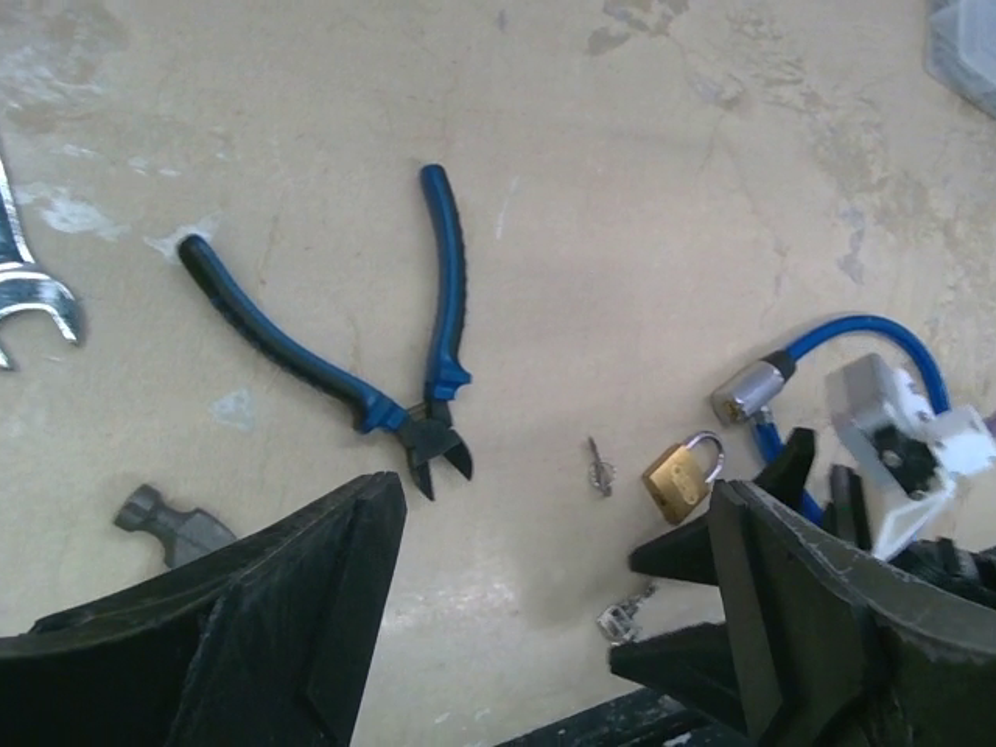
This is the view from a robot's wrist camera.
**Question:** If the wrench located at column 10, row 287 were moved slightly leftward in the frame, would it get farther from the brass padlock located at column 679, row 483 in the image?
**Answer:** yes

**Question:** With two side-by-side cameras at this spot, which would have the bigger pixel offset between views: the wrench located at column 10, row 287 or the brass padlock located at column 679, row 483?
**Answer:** the wrench

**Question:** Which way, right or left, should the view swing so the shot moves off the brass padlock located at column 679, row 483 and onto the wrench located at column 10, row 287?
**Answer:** left

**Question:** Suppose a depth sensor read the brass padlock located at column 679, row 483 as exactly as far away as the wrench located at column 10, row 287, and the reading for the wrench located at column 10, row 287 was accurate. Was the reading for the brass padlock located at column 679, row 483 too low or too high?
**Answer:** too low

